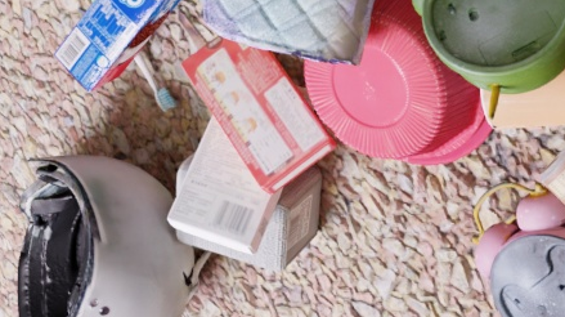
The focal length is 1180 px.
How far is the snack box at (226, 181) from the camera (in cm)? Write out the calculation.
Edge pixels: (224, 132), (180, 239)
Actual size: about 10.6 cm
Size in pixels = sqrt((224 - 180)^2 + (239 - 132)^2) = 116 px
Distance from the camera = focal length * actual size / size in pixels = 1180 * 10.6 / 116 = 107.8 cm
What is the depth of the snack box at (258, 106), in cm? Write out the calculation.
Edge pixels: (209, 44), (298, 175)
Actual size: about 14.2 cm
Size in pixels = sqrt((298 - 209)^2 + (175 - 44)^2) = 158 px
Distance from the camera = focal length * actual size / size in pixels = 1180 * 14.2 / 158 = 106.1 cm
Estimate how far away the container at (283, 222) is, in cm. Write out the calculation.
Edge pixels: (175, 180), (322, 180)
Actual size: about 14.0 cm
Size in pixels = 322 - 175 = 147 px
Distance from the camera = focal length * actual size / size in pixels = 1180 * 14.0 / 147 = 112.4 cm
